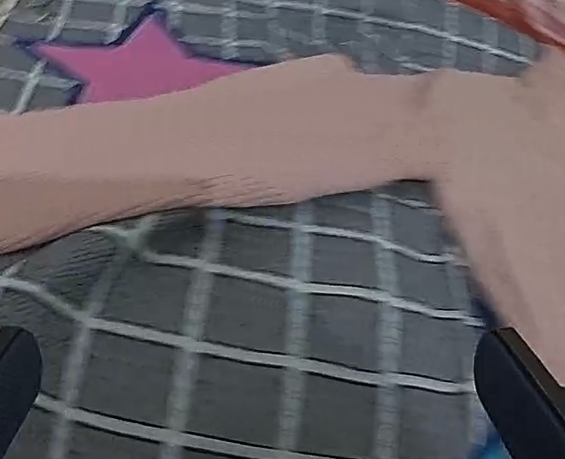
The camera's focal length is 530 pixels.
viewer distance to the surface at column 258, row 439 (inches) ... 7
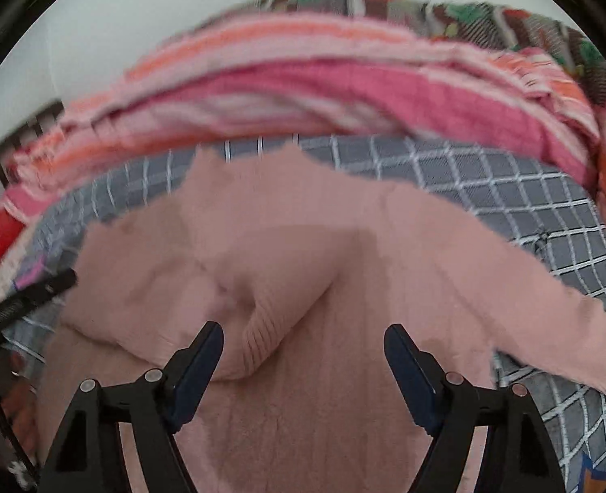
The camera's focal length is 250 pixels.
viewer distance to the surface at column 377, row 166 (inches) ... 10
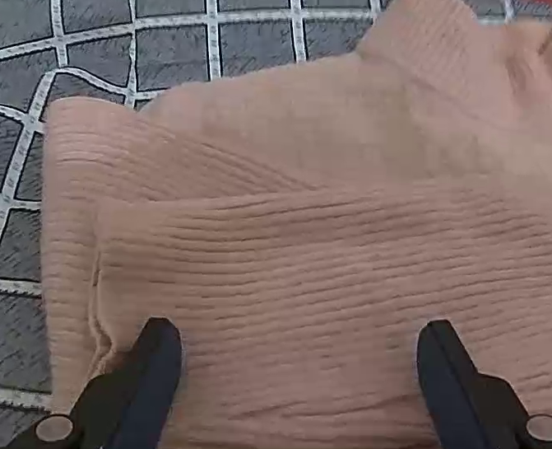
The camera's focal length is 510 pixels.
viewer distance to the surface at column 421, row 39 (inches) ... 9
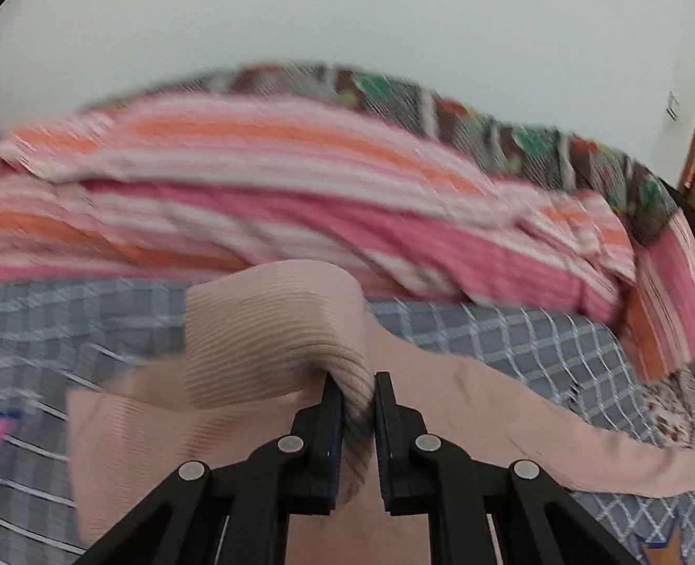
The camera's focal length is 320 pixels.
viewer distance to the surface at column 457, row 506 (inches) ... 2
